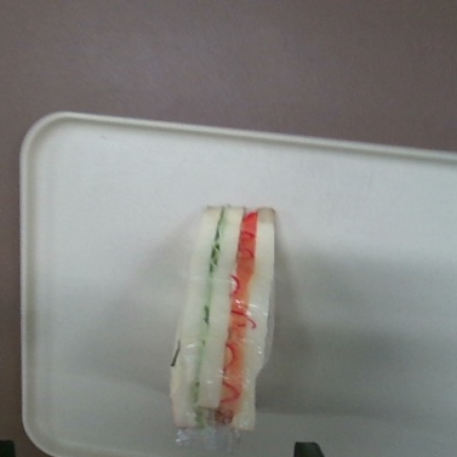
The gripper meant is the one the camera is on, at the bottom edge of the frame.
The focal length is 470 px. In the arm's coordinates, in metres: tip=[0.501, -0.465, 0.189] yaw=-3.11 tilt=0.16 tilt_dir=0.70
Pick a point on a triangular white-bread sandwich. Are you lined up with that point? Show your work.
Triangular white-bread sandwich: at (224, 321)
Spot straight below the gripper: (193, 343)
Gap right in the image ~ 0.017 m
Gap up in the image ~ 0.011 m
Image right, in the arm's axes = (cos(yaw), sin(yaw)) = (cos(-3.11), sin(-3.11)) = (-1.000, -0.032)
Image up, in the arm's axes = (-sin(yaw), cos(yaw)) = (0.032, -1.000)
Move = gap right * image right + gap up * image up = 0.017 * (-1.000, -0.032) + 0.011 * (0.032, -1.000) = (-0.017, -0.012) m
Goal = tip + move = (0.501, -0.465) + (-0.017, -0.012) = (0.484, -0.477) m
Length of the move = sqrt((-0.017)**2 + (-0.012)**2) = 0.021 m
Lined up (within 0.02 m)? 0.021 >= 0.02, so no
